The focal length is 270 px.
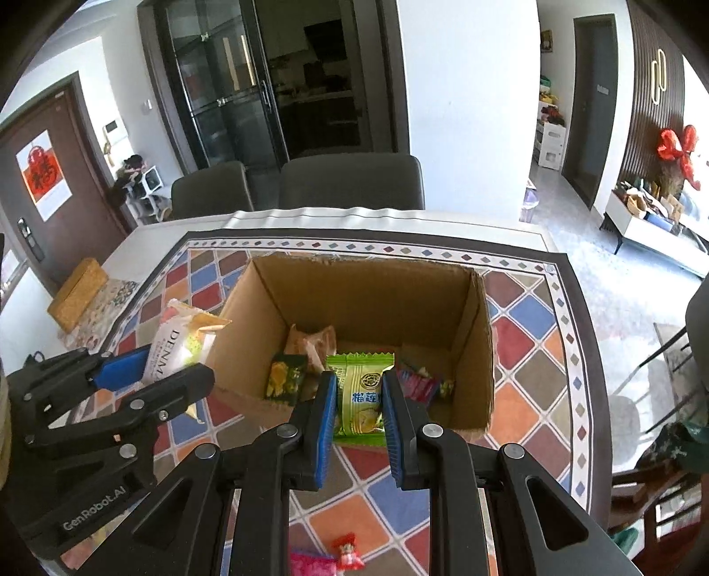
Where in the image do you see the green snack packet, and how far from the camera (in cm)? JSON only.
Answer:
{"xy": [360, 390], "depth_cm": 11.1}

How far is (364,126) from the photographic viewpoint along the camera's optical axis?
1.311 m

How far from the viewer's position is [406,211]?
57.9 cm

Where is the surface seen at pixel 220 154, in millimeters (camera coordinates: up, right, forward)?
(1030, -940, 1486)

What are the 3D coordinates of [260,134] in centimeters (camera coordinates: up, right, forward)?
(102.7, -58.6, 133.0)

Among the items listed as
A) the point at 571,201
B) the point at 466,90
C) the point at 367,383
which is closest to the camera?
the point at 367,383

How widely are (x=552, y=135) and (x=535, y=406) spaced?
11.206ft

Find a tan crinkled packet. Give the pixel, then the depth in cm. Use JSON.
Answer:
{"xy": [313, 344], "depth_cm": 31.7}

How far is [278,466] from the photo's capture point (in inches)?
2.39

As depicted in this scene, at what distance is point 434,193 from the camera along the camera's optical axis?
1270 millimetres

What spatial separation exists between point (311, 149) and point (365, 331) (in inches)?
132.53

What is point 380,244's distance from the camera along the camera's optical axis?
0.508m

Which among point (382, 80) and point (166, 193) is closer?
point (382, 80)

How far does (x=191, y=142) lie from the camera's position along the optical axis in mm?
1375

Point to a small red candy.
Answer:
(348, 550)

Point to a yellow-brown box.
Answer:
(78, 295)

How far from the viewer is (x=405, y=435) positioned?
0.248 feet

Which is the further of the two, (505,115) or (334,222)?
(505,115)

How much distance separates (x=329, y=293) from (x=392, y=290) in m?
0.068

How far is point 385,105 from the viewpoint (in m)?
1.101

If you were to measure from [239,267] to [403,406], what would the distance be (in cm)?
51.5
